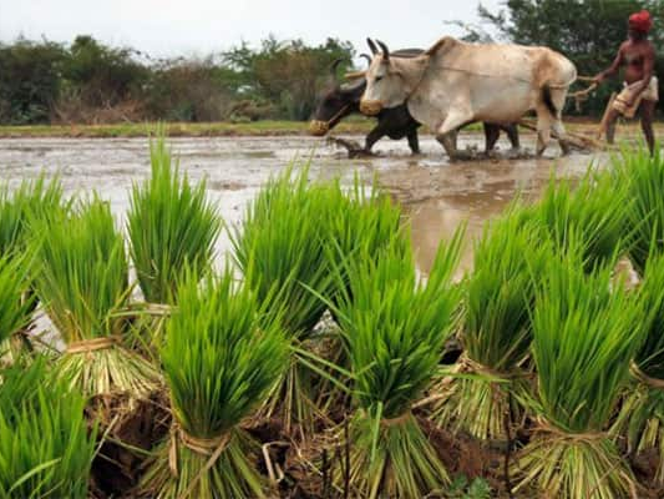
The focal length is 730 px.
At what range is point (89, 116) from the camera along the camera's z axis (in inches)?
669

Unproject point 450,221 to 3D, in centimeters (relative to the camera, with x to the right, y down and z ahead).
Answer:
(61, -14, 376)

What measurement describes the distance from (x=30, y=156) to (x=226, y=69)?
13864 mm

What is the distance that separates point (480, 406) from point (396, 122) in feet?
21.2

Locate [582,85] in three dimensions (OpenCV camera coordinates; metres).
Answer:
(6.76, -4.42, 19.70)

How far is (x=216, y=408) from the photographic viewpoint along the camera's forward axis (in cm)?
119

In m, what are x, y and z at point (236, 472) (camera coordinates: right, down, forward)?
(-0.17, 0.40, 1.31)

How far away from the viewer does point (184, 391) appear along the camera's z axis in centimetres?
117

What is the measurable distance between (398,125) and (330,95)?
84cm

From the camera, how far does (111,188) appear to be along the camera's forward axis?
5.19m

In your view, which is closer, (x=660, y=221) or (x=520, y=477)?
(x=520, y=477)

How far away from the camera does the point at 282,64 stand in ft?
62.6

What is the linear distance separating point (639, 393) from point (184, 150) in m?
8.28

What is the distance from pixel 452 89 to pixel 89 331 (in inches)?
244

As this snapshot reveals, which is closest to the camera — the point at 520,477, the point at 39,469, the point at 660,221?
the point at 39,469

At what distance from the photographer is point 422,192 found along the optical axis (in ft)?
16.3

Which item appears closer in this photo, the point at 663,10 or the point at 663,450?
the point at 663,450

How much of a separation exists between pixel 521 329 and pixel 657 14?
20.8 m

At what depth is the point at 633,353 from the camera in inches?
50.9

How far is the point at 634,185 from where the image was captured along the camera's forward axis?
202 cm

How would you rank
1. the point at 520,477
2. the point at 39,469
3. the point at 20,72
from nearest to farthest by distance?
the point at 39,469, the point at 520,477, the point at 20,72

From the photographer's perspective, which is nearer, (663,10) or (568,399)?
(568,399)

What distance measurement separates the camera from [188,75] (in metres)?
19.0
